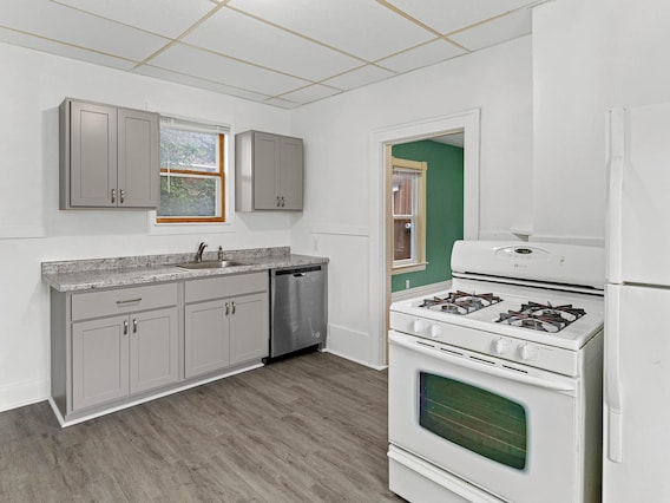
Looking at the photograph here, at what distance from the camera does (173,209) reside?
3995mm

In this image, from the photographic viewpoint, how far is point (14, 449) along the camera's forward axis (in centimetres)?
255

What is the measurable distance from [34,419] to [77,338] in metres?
0.68

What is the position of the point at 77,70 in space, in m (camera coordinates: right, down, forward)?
(-2.01, -1.41, 3.34)

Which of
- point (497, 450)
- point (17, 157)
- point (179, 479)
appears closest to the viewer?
point (497, 450)

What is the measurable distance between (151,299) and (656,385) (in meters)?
2.98

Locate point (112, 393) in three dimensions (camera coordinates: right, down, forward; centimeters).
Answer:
(-156, 100, 300)

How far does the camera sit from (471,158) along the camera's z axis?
3197mm

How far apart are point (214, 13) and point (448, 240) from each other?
4.95 meters

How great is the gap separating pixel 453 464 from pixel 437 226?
4.81m

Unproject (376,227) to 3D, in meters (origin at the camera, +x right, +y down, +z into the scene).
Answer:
(0.38, -0.22, 3.96)

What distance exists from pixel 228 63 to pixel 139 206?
133cm

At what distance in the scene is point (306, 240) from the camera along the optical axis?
4.66 m

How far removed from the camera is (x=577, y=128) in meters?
2.42

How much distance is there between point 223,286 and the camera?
11.8 ft

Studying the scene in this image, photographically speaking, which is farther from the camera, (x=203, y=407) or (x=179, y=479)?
(x=203, y=407)

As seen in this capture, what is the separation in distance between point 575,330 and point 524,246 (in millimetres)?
764

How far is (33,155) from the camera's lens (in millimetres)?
3165

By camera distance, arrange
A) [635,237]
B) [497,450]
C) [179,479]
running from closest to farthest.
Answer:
[635,237]
[497,450]
[179,479]

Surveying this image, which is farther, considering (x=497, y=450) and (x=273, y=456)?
(x=273, y=456)

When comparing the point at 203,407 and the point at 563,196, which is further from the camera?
the point at 203,407

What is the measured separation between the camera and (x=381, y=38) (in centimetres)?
294

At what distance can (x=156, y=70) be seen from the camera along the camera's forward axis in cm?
355
